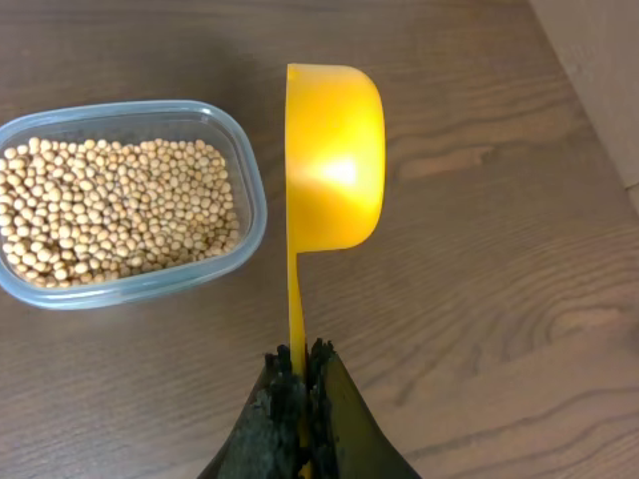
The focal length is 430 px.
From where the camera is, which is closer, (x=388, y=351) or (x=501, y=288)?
(x=388, y=351)

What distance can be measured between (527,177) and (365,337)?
0.258 m

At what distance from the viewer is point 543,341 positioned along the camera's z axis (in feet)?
1.337

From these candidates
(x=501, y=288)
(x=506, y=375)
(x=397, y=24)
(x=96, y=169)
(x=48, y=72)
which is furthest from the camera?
(x=397, y=24)

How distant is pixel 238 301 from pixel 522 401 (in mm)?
258

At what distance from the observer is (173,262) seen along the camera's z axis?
272mm

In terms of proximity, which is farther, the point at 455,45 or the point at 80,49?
the point at 455,45

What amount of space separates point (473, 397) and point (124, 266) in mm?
292

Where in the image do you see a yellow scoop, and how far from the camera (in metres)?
(332, 152), 0.120 metres

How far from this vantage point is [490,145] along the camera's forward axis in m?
0.462

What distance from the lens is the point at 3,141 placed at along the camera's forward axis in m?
0.232

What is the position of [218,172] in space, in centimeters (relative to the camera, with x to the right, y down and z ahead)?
(-7.2, -4.8, 30.3)

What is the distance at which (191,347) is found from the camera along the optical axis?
0.993ft

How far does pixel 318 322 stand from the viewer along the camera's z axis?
33.9cm

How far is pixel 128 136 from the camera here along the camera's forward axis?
10.85 inches

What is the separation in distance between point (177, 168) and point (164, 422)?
173mm

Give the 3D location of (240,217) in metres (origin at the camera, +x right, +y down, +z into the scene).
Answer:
(-0.054, -0.015, 0.292)

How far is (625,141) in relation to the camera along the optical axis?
0.505m
